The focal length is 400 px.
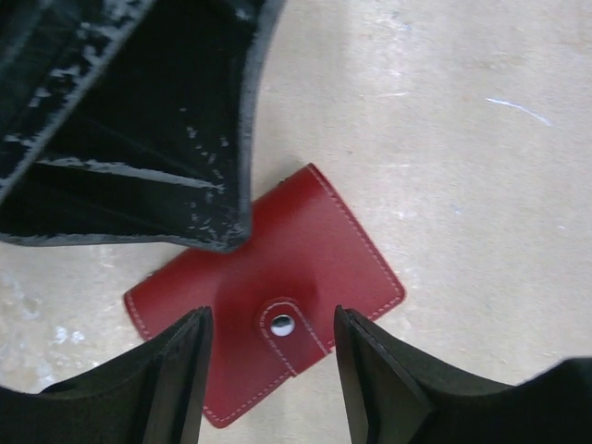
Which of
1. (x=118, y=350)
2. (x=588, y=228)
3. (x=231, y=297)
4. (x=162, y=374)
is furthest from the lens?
(x=588, y=228)

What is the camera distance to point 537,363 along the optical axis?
221 mm

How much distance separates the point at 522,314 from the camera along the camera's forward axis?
0.710ft

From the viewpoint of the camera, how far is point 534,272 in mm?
214

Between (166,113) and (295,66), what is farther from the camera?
(295,66)

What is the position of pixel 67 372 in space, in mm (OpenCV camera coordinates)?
(-114, 75, 193)

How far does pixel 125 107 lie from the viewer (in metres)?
0.082

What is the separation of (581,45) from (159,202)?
8.55 inches

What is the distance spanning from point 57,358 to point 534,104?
0.268 meters

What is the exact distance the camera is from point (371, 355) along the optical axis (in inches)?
3.65

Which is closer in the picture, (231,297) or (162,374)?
(162,374)

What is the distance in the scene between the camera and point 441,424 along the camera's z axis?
0.052 meters

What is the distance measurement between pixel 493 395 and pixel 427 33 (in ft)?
0.621

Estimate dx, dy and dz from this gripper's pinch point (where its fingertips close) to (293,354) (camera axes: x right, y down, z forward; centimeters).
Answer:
(0.7, 1.9, 2.6)

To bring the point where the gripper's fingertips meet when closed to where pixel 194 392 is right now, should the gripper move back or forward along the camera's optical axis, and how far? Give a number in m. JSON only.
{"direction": "back", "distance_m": 0.036}

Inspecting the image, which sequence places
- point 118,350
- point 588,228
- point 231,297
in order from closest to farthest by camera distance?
point 231,297 < point 118,350 < point 588,228

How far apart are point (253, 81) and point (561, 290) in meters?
0.213

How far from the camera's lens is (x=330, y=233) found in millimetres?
171

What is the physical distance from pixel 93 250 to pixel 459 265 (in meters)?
0.182

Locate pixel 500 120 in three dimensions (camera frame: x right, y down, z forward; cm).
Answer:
(10.1, -5.0, 20.2)

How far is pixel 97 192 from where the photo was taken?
0.313ft

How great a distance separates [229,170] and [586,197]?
7.84 inches

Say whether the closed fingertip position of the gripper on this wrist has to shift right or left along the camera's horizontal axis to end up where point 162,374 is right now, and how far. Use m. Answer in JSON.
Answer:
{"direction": "left", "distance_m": 0.019}

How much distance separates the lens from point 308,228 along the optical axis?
0.558 feet

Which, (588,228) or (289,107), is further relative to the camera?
(588,228)

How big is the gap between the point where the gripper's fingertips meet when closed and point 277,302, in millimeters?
23

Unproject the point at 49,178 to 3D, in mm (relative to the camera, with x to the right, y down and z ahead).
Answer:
(-54, -9, 85)
